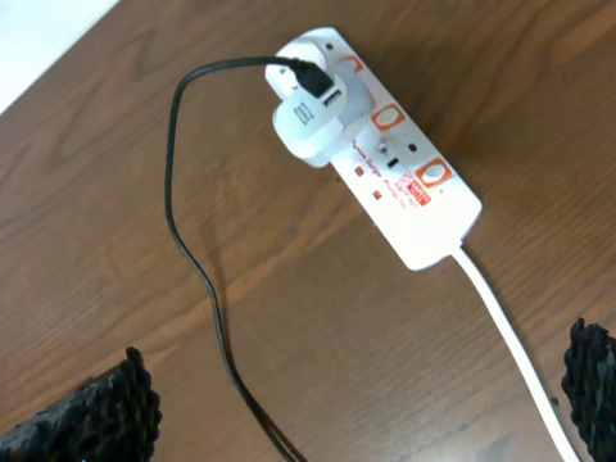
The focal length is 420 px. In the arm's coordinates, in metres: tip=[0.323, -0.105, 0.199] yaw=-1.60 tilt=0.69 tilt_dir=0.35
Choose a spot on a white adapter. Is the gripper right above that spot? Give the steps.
White adapter: at (350, 128)
Where the gripper would land: (435, 338)
Gap right in the image ≈ -0.047 m
Gap up in the image ≈ 0.141 m
Image right, in the arm's axes = (cos(yaw), sin(yaw)) = (cos(-1.60), sin(-1.60)) = (-0.029, -1.000)
Image up, in the arm's axes = (-sin(yaw), cos(yaw)) = (1.000, -0.029)
Move = gap right × image right + gap up × image up = -0.047 × (-0.029, -1.000) + 0.141 × (1.000, -0.029) = (0.142, 0.043) m
Target = tip + move = (0.323, -0.105) + (0.142, 0.043) = (0.465, -0.062) m
Distance to move = √(0.142² + 0.043²) = 0.148 m
Lined up (within 0.02 m)? 0.148 ≥ 0.02, so no
